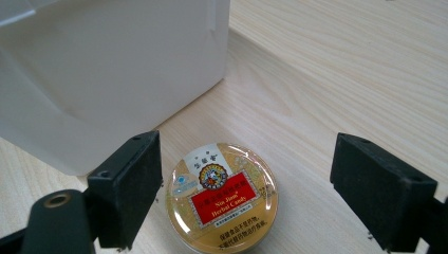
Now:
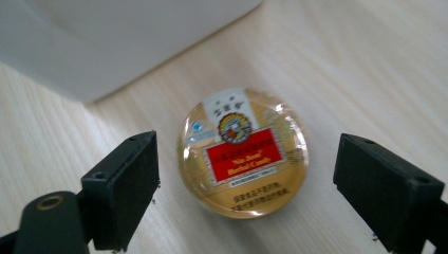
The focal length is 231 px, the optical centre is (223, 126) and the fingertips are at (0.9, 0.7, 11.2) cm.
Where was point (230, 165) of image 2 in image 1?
[213, 208]
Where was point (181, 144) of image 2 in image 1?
[169, 196]
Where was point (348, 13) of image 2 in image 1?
[290, 77]
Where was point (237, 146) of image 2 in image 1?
[217, 190]
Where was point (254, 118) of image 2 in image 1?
[227, 165]
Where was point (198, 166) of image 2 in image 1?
[185, 213]
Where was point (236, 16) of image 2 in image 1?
[203, 90]
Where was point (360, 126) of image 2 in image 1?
[318, 161]
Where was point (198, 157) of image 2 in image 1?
[184, 205]
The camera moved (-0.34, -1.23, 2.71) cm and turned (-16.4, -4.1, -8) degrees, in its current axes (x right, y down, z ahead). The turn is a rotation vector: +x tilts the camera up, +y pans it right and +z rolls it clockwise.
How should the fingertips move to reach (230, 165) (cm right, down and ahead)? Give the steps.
Match in image 1: (213, 208)
Lens distortion: small
With the camera's turn undone = (213, 208) rotated by (16.4, 4.1, 8) degrees = (223, 138)
Parallax in y = 138 - 165 = -27 px
Pixels from centre = 138 - 126 = 12 px
Depth = (focal length * move down - pixels from centre * move ahead) / parallax = (231 * (-1.23) - 12 * 2.71) / (-27) = (-284.13 - 32.52) / (-27) = -316.65 / (-27) = 11.7 cm
Right of the camera = (x - centre x) * depth / focal length = (230 - 223) * 11.7 / 231 = 0.4 cm
Down from the camera = (y - centre y) * depth / focal length = (165 - 126) * 11.7 / 231 = 2.0 cm
Offset = (right, down, depth) - fingertips = (0.4, 2.0, 11.7) - (0.9, 0.7, 11.2) = (-0.5, 1.3, 0.5) cm
Would closing now pinch that exact spot? maybe
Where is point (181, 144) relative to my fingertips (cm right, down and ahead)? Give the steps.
Match in image 1: (169, 196)
Lens distortion: small
With the camera's turn undone = (169, 196) rotated by (16.4, 4.1, 8) degrees = (184, 121)
Parallax in y = 121 - 144 = -23 px
Pixels from centre = 121 - 126 = -5 px
Depth = (focal length * move down - pixels from centre * move ahead) / parallax = (231 * (-1.23) - (-5) * 2.71) / (-23) = (-284.13 - (-13.55)) / (-23) = -270.58 / (-23) = 11.8 cm
Right of the camera = (x - centre x) * depth / focal length = (181 - 223) * 11.8 / 231 = -2.1 cm
Down from the camera = (y - centre y) * depth / focal length = (144 - 126) * 11.8 / 231 = 0.9 cm
Offset = (right, down, depth) - fingertips = (-2.1, 0.9, 11.8) - (0.9, 0.7, 11.2) = (-3.0, 0.2, 0.6) cm
Would closing now pinch that exact spot? maybe
